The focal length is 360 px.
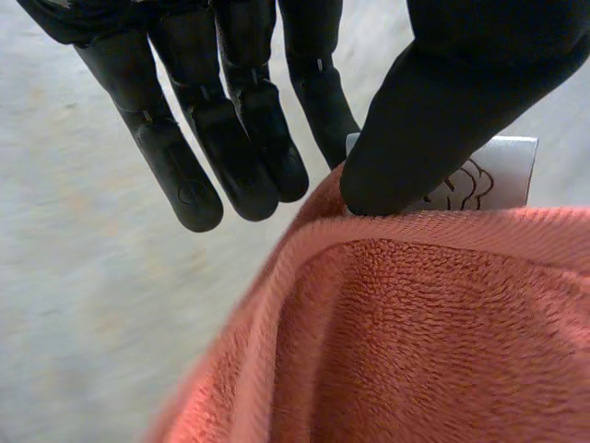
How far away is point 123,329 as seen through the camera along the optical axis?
1.603 feet

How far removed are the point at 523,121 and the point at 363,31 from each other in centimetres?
32.7

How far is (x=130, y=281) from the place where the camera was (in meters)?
0.507

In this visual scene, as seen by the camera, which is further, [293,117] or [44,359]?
[293,117]

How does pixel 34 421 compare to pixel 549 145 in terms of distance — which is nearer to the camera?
pixel 34 421

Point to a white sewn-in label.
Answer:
(499, 175)

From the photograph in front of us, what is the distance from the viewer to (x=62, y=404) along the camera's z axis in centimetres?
45.8

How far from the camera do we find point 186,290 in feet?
1.672

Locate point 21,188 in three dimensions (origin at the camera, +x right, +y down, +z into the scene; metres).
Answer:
(-0.408, -0.053, 0.534)

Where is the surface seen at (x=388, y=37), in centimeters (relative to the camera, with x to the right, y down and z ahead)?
(17.1, -34.6, 66.5)

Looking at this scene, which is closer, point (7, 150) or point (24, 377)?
point (24, 377)

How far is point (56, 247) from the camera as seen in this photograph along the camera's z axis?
0.513 metres

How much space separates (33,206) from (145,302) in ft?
0.735

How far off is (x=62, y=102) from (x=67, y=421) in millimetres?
471

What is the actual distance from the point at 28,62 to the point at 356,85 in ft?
1.811

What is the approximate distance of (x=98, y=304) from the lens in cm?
49.6

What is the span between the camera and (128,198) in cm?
54.1

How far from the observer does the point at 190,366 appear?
48.1cm
